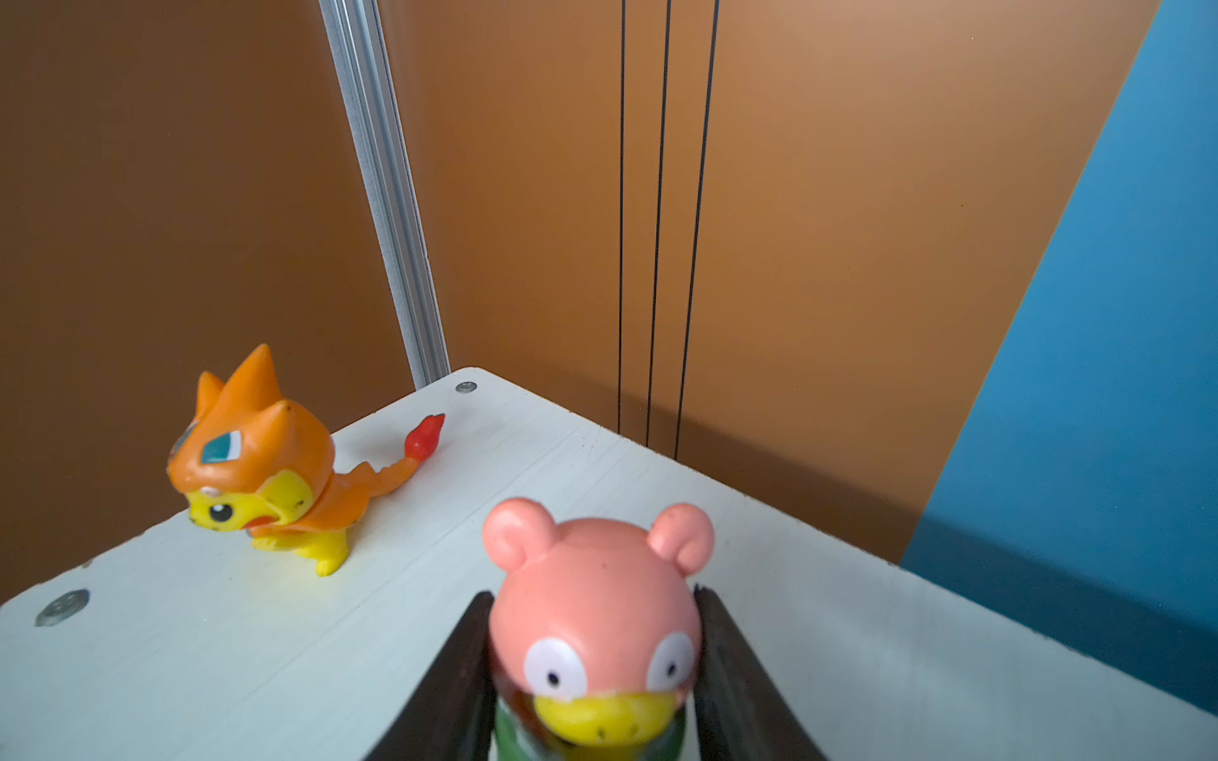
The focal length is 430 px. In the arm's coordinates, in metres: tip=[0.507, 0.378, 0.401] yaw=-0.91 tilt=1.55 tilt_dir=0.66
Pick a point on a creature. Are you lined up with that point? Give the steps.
Creature: pixel (594, 614)
Going straight down, the gripper lands at: (593, 709)
Error right in the image ~ 0.001 m
Error up in the image ~ -0.017 m, after correcting for the viewing angle (in raw pixels, the point is above the landing spot)
Image right, in the arm's axes = (cos(yaw), sin(yaw)) = (cos(-0.91), sin(-0.91)) = (0.614, -0.790)
Image up, in the arm's axes = (-sin(yaw), cos(yaw)) = (0.790, 0.614)
Move = error right * image right + error up * image up = 0.001 * (0.614, -0.790) + (-0.017) * (0.790, 0.614) = (-0.013, -0.011) m
New position = tip + move = (0.507, 0.378) + (-0.013, -0.011) = (0.494, 0.367) m
Distance to move = sqrt((-0.013)**2 + (-0.011)**2) = 0.017 m
Lined up (within 0.02 m)? 0.017 < 0.02, so yes
